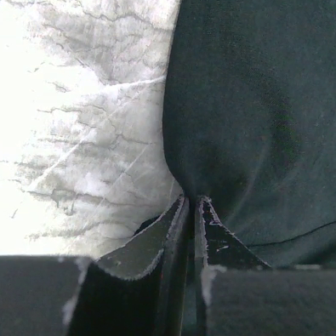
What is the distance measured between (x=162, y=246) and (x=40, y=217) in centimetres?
7.2

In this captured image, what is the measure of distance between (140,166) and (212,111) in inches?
1.48

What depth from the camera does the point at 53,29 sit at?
11.2 centimetres

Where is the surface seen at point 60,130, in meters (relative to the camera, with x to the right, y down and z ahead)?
(-0.039, -0.014, 0.127)

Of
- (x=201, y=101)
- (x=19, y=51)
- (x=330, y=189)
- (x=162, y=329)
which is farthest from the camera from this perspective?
(x=330, y=189)

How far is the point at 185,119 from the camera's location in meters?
0.137

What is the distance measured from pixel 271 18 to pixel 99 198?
0.102 m

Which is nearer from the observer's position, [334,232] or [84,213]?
[84,213]

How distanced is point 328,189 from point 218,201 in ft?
0.220

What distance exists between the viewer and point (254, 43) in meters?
0.131

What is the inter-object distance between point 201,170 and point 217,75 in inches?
1.65

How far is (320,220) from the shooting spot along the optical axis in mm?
184

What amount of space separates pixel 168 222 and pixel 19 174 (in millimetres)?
62

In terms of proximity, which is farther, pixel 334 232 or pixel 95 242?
pixel 334 232

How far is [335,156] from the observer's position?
0.166 meters

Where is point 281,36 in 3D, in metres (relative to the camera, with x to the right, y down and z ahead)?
(0.047, -0.055, 0.133)

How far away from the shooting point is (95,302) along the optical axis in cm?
3.7

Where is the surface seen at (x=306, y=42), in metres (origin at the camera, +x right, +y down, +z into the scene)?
(0.060, -0.054, 0.137)

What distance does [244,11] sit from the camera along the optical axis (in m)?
0.124

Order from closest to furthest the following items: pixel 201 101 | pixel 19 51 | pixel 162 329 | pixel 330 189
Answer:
1. pixel 162 329
2. pixel 19 51
3. pixel 201 101
4. pixel 330 189

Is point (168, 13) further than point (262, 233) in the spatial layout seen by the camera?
No

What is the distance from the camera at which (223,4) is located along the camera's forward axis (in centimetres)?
12.2

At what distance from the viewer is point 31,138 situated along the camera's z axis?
0.126m
